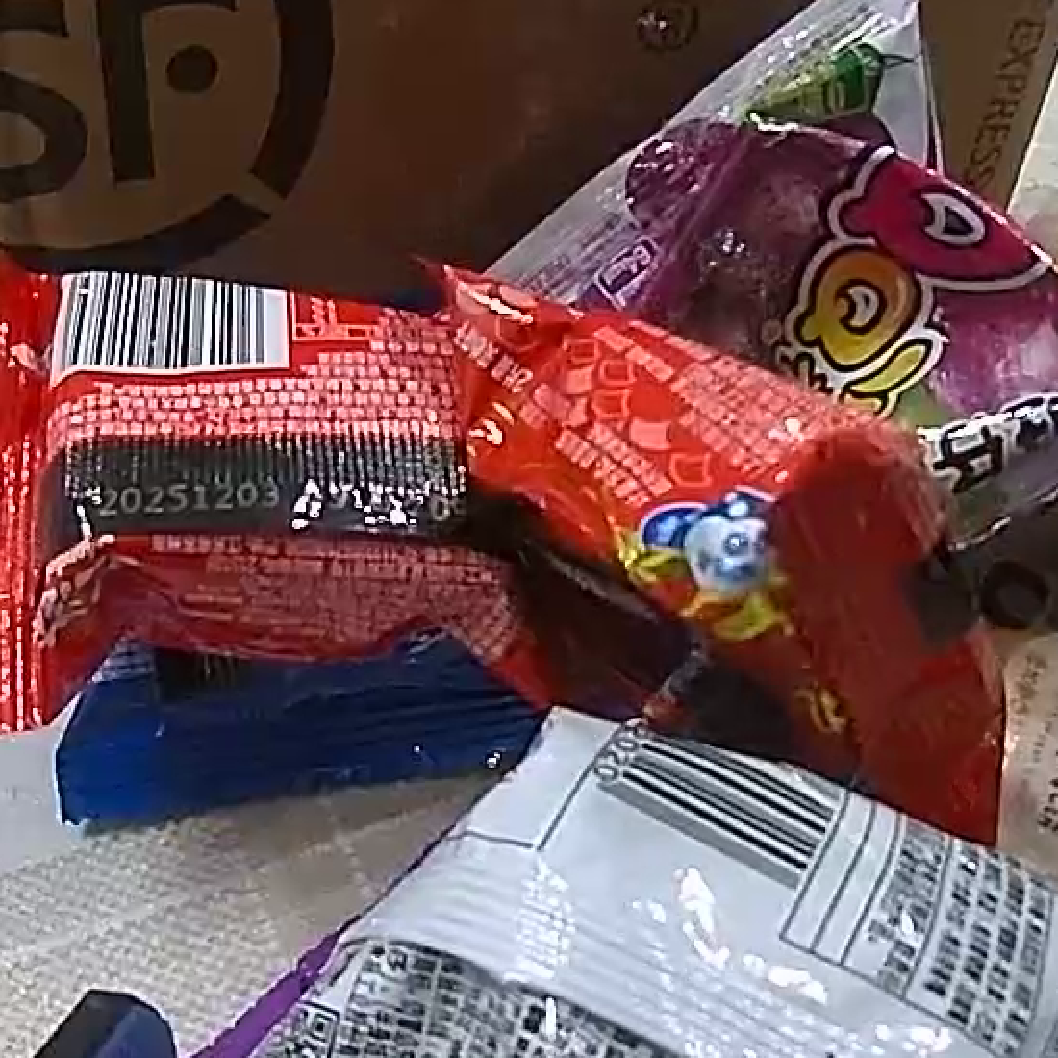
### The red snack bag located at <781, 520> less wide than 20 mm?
No

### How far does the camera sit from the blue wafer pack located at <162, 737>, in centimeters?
18.1 cm

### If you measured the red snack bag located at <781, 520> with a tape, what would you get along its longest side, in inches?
4.2 in

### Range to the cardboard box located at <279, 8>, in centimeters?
16.8 cm

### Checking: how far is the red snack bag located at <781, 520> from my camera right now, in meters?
0.143 m

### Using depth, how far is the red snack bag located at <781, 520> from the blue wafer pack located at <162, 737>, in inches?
4.2 in

